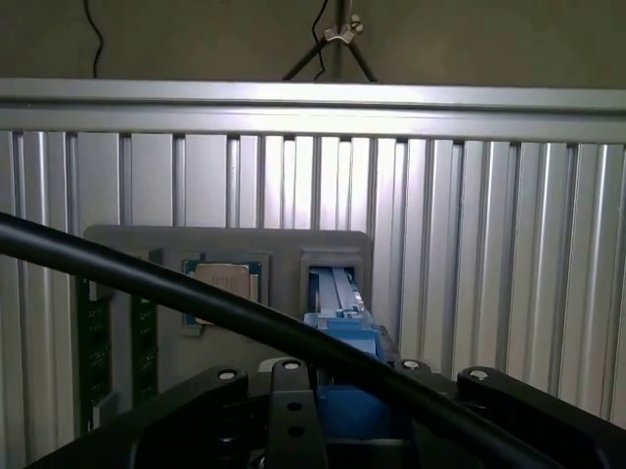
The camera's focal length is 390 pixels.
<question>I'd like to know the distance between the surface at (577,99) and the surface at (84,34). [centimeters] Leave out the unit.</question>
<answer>126.8</answer>
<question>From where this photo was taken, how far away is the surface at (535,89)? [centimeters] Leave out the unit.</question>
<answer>26.7</answer>
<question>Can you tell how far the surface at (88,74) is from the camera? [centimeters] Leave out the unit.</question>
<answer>109.0</answer>
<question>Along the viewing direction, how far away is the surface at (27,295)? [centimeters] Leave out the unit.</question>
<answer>28.6</answer>
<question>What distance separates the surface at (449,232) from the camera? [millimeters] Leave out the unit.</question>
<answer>277</answer>
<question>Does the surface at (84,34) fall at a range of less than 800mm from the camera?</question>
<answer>No.</answer>
